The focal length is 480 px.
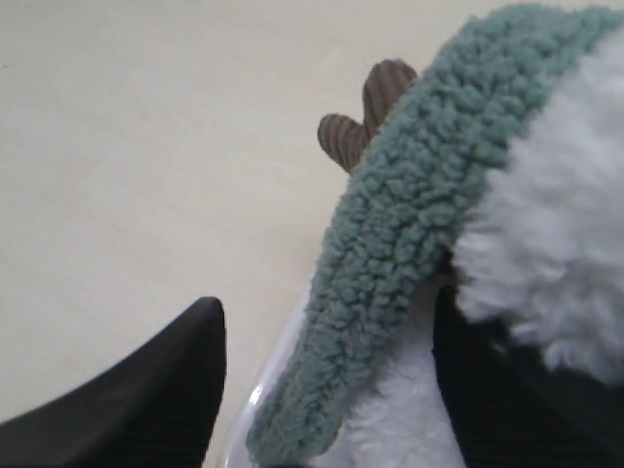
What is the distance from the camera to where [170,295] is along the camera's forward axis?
0.26 m

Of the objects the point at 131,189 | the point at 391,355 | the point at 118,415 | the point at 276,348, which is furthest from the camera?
the point at 131,189

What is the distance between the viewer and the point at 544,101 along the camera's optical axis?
78 mm

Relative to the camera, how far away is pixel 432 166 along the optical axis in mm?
87

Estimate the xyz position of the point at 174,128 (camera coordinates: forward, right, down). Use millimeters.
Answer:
(327, -93, -59)

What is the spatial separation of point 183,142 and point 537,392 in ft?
0.93

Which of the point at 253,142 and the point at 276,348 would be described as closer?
the point at 276,348

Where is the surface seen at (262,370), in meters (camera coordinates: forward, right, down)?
(0.230, -0.023, 0.075)

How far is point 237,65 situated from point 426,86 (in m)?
0.28

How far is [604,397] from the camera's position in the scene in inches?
2.65

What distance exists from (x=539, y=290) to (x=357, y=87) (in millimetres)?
255

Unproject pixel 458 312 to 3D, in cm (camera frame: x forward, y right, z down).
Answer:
(10.1, 3.1, 2.0)

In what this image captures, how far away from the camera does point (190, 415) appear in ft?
0.30

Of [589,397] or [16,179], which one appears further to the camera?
[16,179]

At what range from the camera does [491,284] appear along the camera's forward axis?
86 mm

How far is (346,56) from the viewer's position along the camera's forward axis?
0.33 metres

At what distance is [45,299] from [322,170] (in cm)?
17.4

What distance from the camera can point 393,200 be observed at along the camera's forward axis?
9.2 cm

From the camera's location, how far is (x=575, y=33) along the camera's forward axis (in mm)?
79

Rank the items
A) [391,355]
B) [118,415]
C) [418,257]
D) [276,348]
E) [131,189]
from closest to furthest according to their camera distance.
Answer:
[118,415], [418,257], [391,355], [276,348], [131,189]

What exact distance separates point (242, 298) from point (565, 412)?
203 millimetres

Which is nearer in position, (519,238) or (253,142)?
(519,238)

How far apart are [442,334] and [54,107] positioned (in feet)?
1.14
